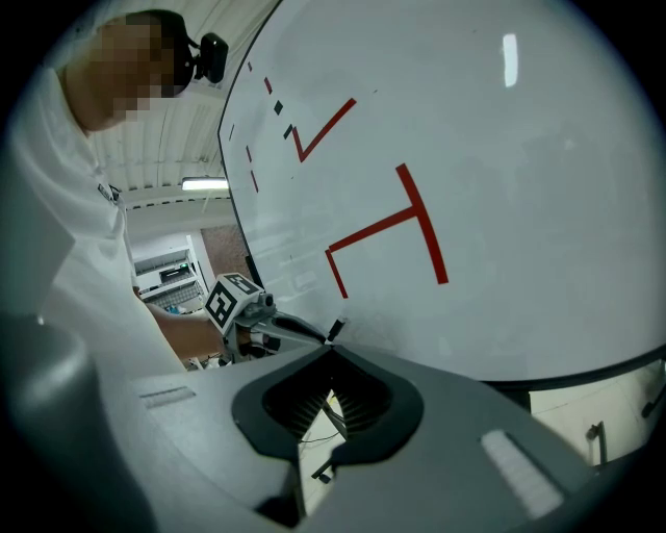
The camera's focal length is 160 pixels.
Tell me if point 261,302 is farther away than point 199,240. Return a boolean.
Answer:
False
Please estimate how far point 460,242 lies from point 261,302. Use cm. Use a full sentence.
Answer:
Point 460,242 and point 261,302 are 28.0cm apart.
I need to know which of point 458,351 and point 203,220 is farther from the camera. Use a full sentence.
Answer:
Depth comparison of point 458,351 and point 203,220: the farther is point 203,220.
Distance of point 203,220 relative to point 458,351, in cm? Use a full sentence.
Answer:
The real-world distance between point 458,351 and point 203,220 is approximately 359.4cm.
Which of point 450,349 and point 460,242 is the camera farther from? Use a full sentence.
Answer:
Of point 450,349 and point 460,242, the one sitting further away is point 450,349.
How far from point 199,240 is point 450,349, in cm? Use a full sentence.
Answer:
The actual distance between point 450,349 and point 199,240 is close to 691.3cm.
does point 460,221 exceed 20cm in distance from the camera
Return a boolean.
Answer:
False
